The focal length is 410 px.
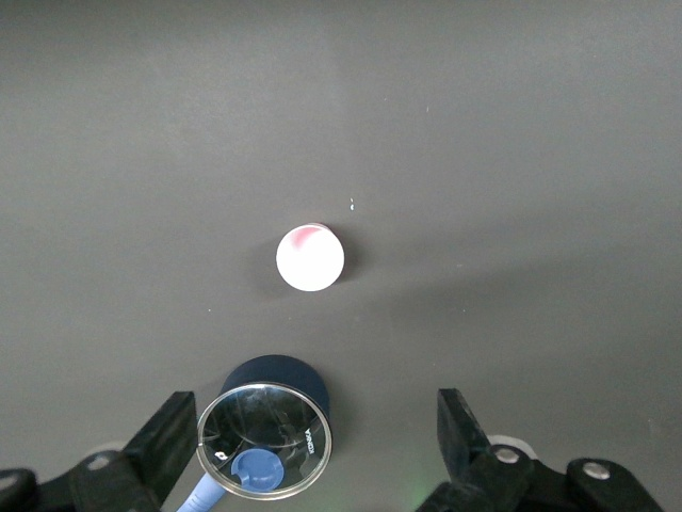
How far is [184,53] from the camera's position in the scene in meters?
0.48

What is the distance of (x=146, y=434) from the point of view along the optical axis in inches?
4.78

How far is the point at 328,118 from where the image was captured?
19.78 inches

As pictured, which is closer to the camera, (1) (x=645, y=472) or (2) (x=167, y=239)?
(2) (x=167, y=239)

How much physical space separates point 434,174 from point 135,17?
39.5 cm

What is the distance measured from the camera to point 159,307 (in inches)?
21.90

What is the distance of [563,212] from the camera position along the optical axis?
1.767ft

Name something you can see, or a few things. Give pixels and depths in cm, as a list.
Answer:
- dark pot (268, 428): 50.8 cm

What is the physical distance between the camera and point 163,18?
47.1cm

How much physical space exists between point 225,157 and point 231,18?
15.7cm

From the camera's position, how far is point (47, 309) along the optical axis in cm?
55.3

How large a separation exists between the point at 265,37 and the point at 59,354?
0.50m

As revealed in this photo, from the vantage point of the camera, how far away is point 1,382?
577 mm

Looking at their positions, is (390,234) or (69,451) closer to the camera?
(390,234)

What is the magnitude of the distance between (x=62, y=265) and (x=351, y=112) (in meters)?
0.42

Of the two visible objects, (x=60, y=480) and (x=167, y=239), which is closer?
(x=60, y=480)

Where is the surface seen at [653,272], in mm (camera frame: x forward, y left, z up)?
(562, -425, -17)

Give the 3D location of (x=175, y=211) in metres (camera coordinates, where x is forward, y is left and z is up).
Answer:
(0.525, 0.216, 0.062)
